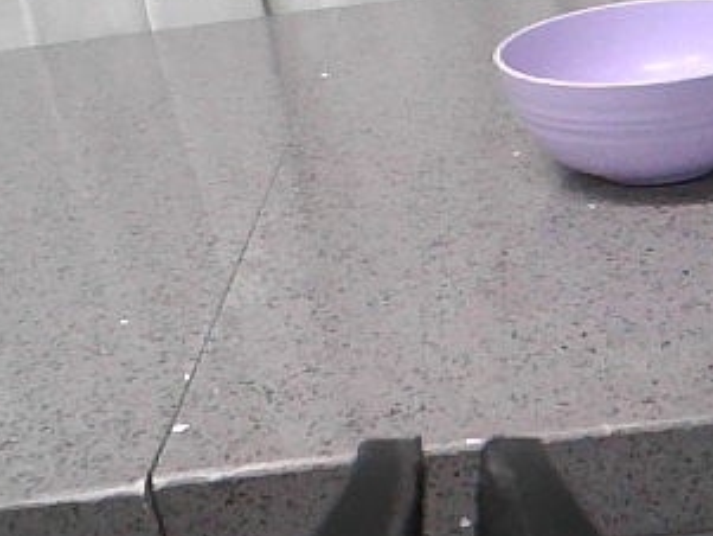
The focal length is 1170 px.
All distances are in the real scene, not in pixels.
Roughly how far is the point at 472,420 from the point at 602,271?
0.333 ft

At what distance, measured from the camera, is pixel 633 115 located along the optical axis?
0.445 m

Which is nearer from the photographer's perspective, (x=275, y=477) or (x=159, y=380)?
(x=275, y=477)

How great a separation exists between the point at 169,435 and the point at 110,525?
0.112ft

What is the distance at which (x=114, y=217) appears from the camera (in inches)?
22.58

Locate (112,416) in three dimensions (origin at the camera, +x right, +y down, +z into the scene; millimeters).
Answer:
(-80, 49, 398)

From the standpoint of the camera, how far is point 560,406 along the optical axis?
1.159 feet

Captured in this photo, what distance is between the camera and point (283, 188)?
0.568 meters

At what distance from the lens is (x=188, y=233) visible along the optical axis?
53.4cm

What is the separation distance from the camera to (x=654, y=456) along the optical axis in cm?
34.1

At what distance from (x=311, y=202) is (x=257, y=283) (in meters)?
0.083

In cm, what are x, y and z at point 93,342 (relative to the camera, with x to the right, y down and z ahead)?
(-9.8, 2.8, 45.0)

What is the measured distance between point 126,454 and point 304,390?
5.8 cm

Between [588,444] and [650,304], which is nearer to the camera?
[588,444]

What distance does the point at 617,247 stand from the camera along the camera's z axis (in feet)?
1.457

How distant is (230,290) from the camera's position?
470mm

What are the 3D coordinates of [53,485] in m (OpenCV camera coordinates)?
(-0.091, 0.065, 0.367)

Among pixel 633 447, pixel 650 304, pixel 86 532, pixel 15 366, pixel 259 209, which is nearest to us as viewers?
pixel 633 447

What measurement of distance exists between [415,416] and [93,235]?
244mm

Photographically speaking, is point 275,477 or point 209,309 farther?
point 209,309

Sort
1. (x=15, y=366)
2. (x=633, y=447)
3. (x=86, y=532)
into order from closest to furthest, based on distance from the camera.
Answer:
(x=633, y=447)
(x=86, y=532)
(x=15, y=366)

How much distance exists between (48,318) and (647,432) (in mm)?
250

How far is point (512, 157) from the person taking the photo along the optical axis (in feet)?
1.816
